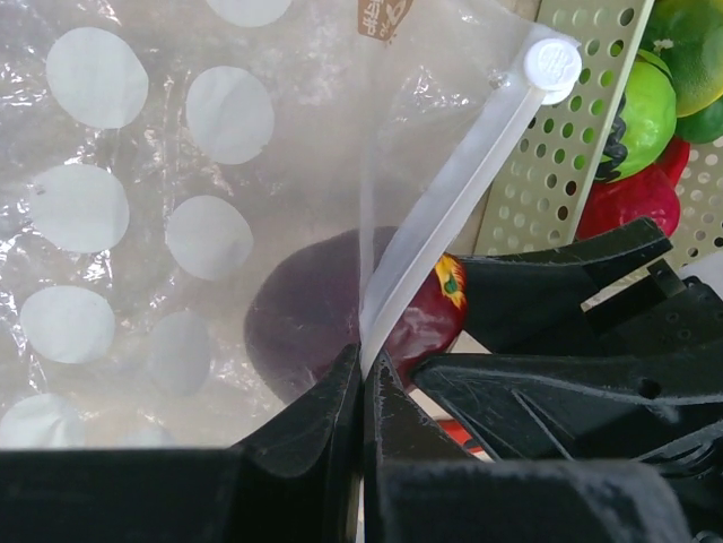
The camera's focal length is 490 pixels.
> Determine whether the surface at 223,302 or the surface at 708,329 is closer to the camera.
The surface at 708,329, I think.
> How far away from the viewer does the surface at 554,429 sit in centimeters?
I'd say 17.6cm.
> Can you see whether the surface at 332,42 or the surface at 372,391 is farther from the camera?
The surface at 332,42 is the more distant one.
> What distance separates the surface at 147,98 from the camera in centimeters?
I'd estimate 22.4cm.
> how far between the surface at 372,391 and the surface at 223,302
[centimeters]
Approximately 19.5cm.
